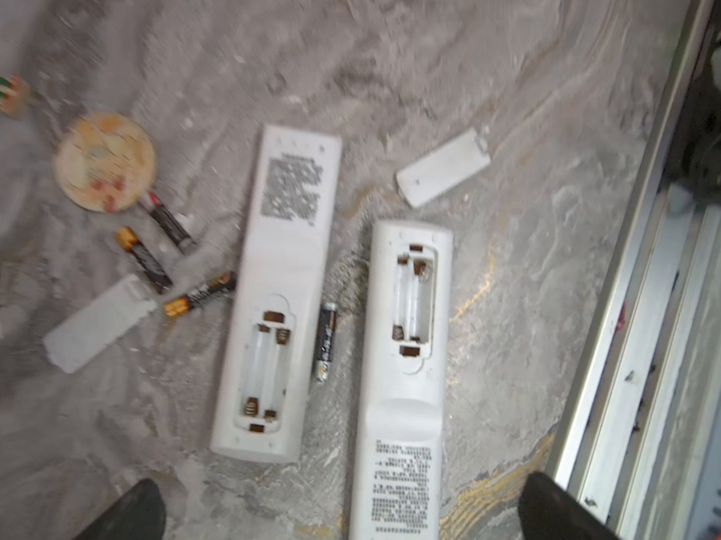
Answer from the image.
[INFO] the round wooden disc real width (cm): 5.7
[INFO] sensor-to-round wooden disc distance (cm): 22.0
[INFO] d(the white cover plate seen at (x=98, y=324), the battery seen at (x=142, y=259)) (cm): 4.3
